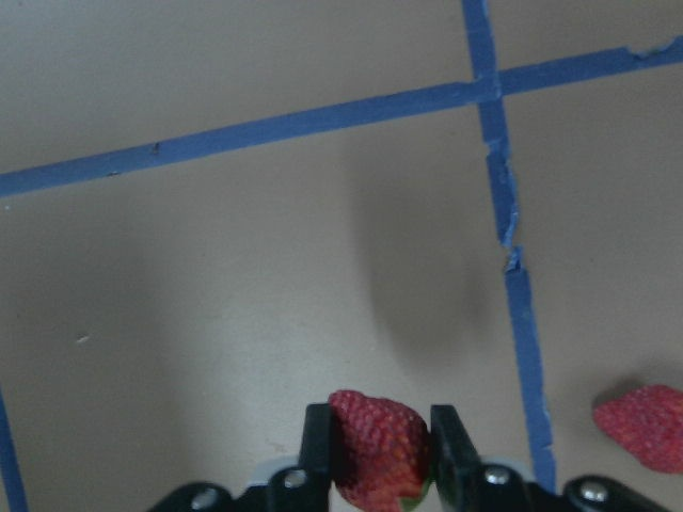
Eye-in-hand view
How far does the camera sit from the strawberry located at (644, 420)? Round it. 0.18 m
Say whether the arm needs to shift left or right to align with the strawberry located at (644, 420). Right
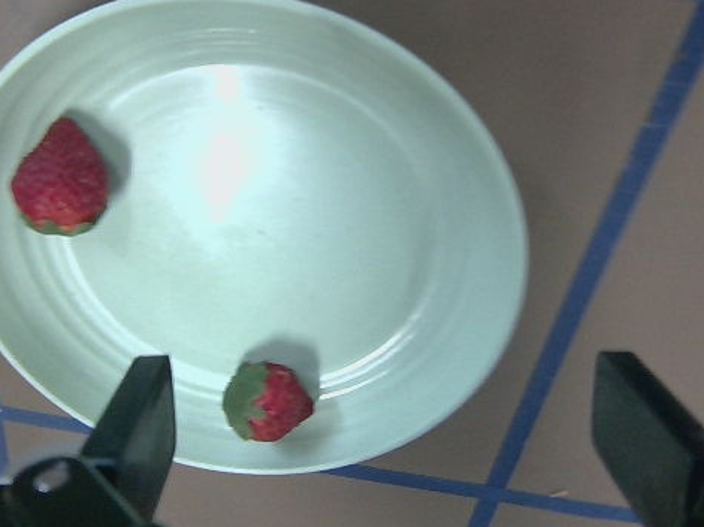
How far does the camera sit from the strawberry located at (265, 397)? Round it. 0.27 m
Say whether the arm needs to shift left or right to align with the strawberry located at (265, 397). Left
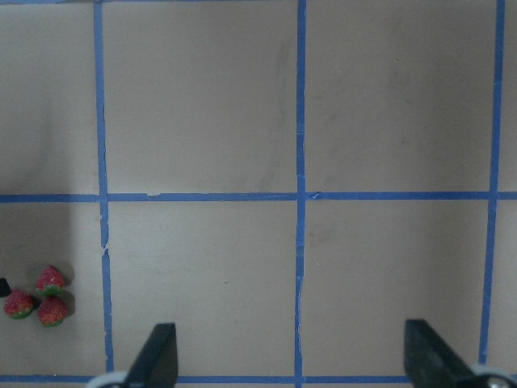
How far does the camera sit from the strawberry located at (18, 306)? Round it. 0.45 m
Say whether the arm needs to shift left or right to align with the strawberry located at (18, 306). Left
